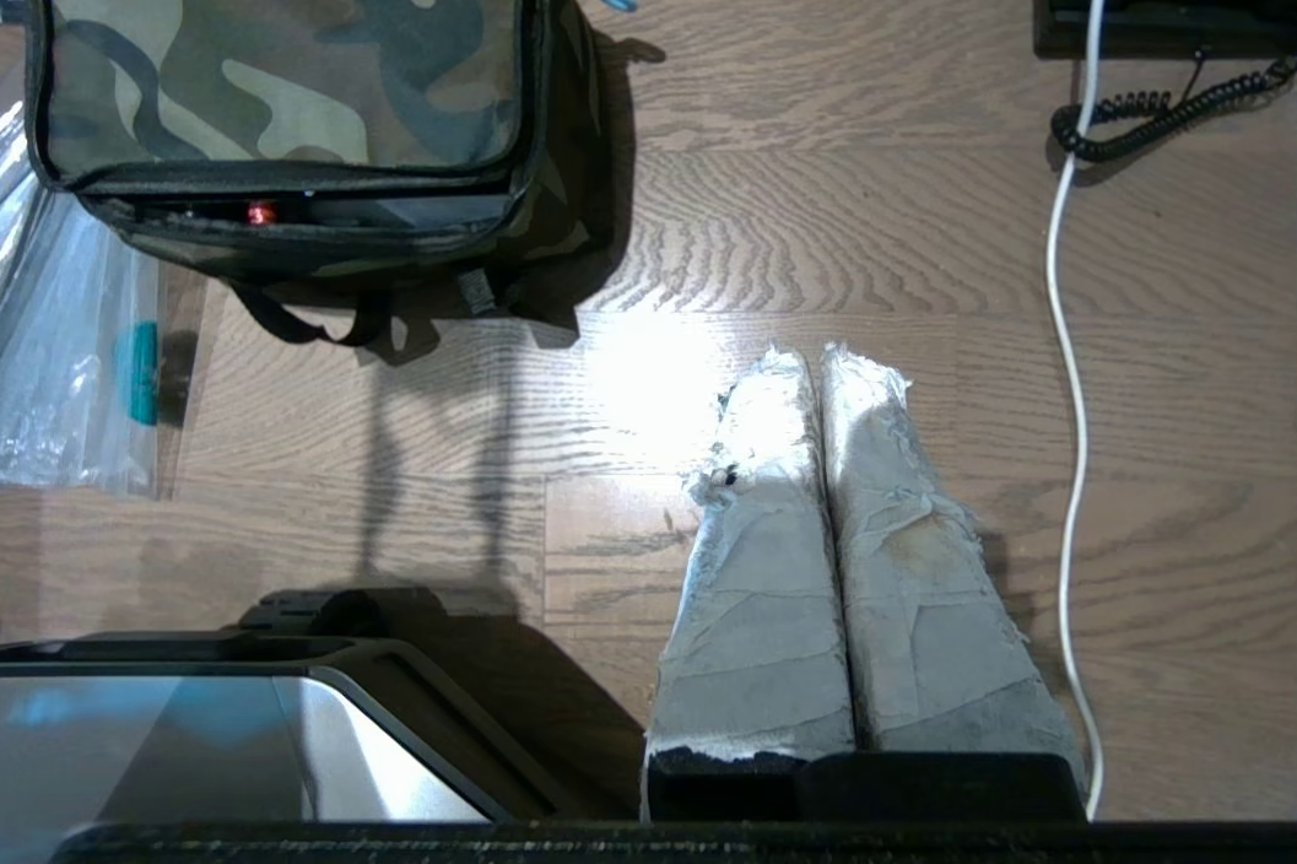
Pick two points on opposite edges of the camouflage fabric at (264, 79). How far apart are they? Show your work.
True size ≈ 30.7 cm
Endpoints: (52, 79), (520, 79)
Apparent size = 520 - 52 = 468 px
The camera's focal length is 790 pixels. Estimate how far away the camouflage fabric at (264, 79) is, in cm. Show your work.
Distance from the camera = focal length × true size / apparent size = 790 × 30.7 / 468 = 51.8 cm
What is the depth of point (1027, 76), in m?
0.653
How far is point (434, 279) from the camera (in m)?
0.585
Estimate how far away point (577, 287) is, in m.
0.659
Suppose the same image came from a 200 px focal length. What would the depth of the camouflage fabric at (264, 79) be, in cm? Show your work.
Distance from the camera = focal length × true size / apparent size = 200 × 30.7 / 468 = 13.1 cm
